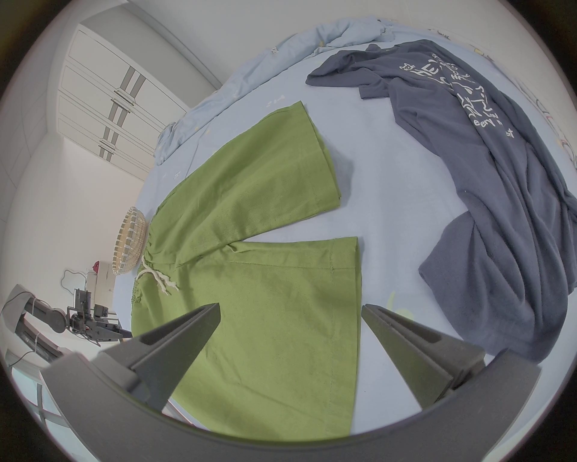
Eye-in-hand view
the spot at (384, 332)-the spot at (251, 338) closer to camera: spot at (384, 332)
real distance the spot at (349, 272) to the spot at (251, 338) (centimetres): 12.2
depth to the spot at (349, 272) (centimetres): 11.9
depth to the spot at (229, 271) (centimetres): 18.2
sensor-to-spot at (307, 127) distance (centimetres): 21.3
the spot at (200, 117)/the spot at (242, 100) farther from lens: spot at (200, 117)
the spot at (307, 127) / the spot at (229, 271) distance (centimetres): 23.5
